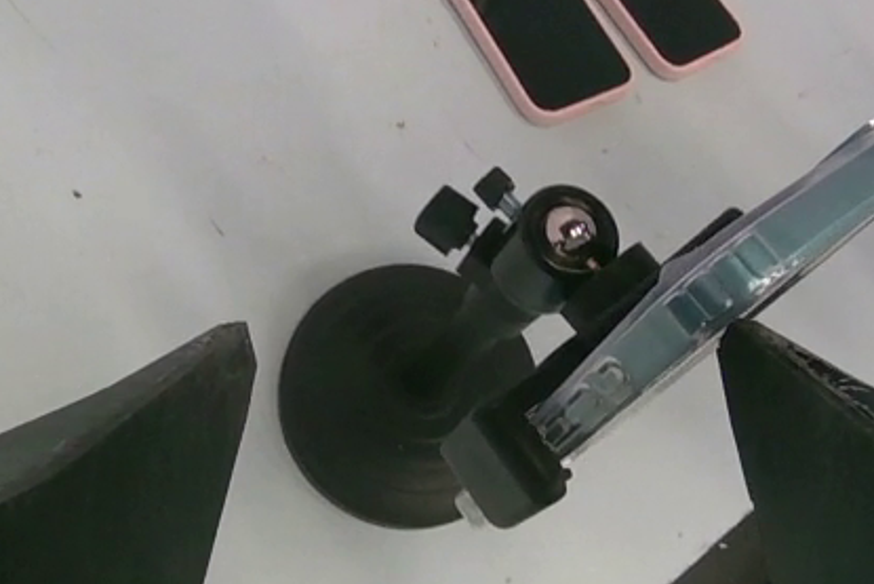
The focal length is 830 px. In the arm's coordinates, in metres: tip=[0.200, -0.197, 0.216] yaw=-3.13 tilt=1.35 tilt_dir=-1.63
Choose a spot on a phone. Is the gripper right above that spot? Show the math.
Phone: pixel (544, 45)
Going straight down, the gripper lands at: (324, 494)
Error right in the picture ≈ 0.099 m
Error up in the picture ≈ 0.245 m
Picture right, in the arm's axes = (cos(yaw), sin(yaw)) = (cos(-3.13), sin(-3.13)) = (-1.000, -0.012)
Picture up, in the arm's axes = (-sin(yaw), cos(yaw)) = (0.012, -1.000)
Move = error right × picture right + error up × picture up = 0.099 × (-1.000, -0.012) + 0.245 × (0.012, -1.000) = (-0.096, -0.246) m
Goal = tip + move = (0.200, -0.197) + (-0.096, -0.246) = (0.104, -0.443) m
Distance to move = √((-0.096)² + (-0.246)²) = 0.264 m
Lined up (within 0.02 m)? 0.264 ≥ 0.02, so no
